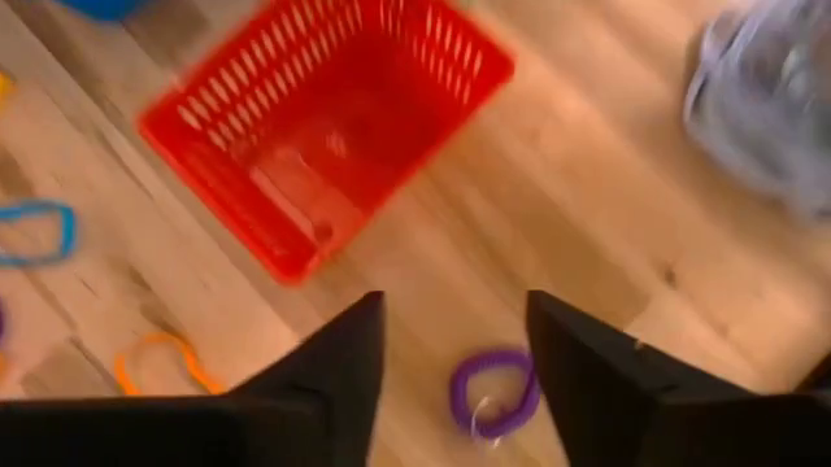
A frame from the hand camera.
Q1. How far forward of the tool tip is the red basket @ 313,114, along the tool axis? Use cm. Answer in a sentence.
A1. Along the gripper's pointing direction, the red basket @ 313,114 lies ahead of the fingertips by 16.6 cm.

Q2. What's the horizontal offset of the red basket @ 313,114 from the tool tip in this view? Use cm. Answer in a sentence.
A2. The TCP must translate sideways to align with the red basket @ 313,114, by 7.7 cm left.

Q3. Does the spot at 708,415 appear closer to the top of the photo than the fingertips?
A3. No.

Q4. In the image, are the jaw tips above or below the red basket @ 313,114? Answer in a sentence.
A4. In the image, the jaw tips are below the red basket @ 313,114.

